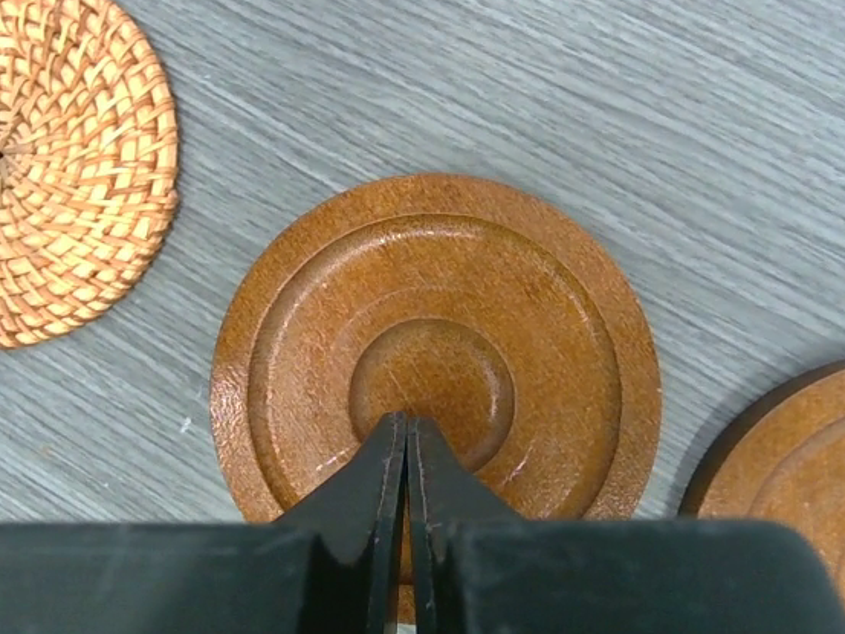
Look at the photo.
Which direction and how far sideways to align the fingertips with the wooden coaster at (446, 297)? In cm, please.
1.0 cm right.
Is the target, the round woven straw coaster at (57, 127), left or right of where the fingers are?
Left.
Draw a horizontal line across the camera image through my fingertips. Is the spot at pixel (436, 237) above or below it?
Above.
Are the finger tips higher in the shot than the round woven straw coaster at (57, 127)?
No.
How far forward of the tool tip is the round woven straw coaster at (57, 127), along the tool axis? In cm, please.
6.8 cm.
